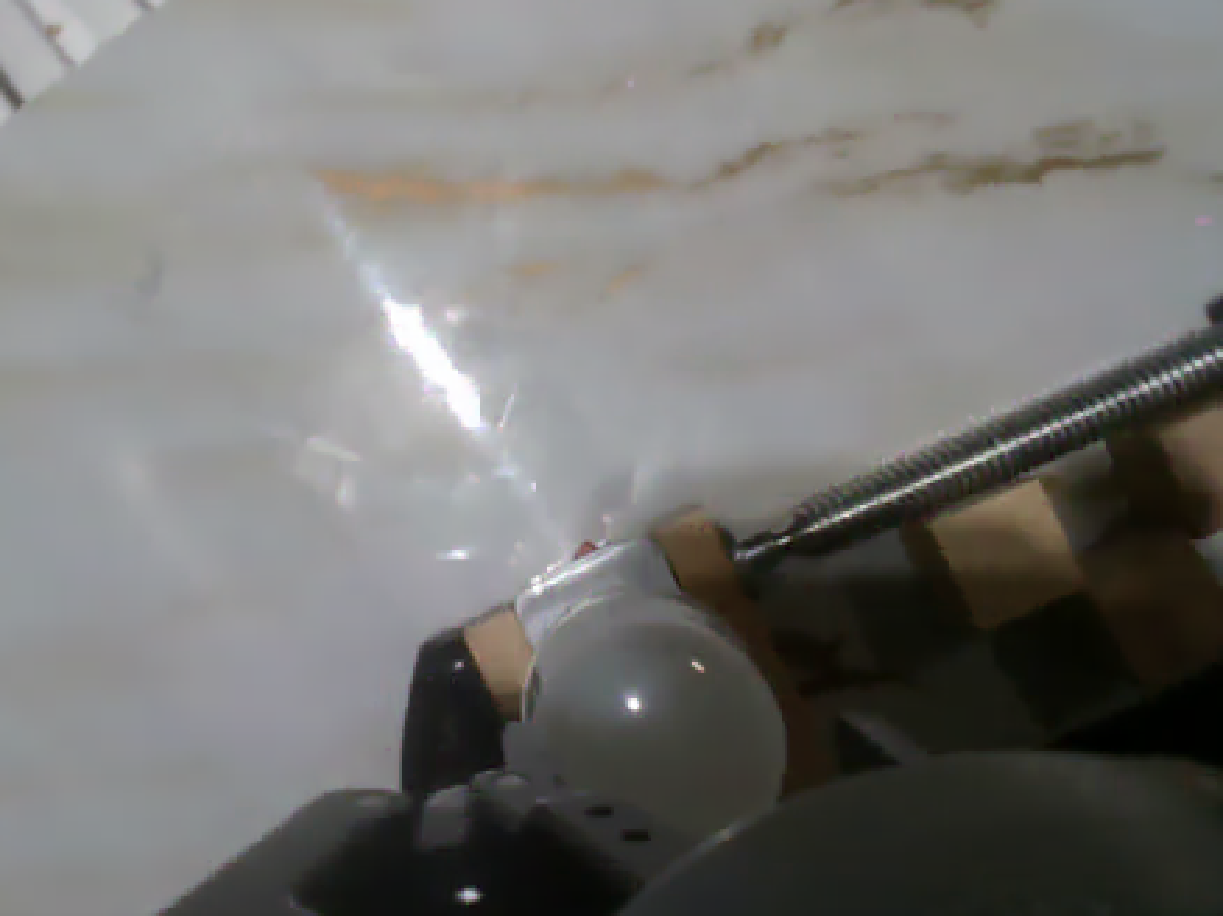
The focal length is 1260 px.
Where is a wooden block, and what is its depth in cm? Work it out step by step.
Position in the image: (995, 559)
Edge pixels: (937, 582), (1062, 532)
Apparent size = √((1062 - 937)² + (582 - 532)²) = 135 px
Physical size ≈ 3.2 cm
Depth = focal length × physical size / apparent size = 1260 × 3.2 / 135 = 29.9 cm
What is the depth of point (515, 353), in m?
0.347
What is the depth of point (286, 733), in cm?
34.9
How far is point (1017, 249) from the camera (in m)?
0.343
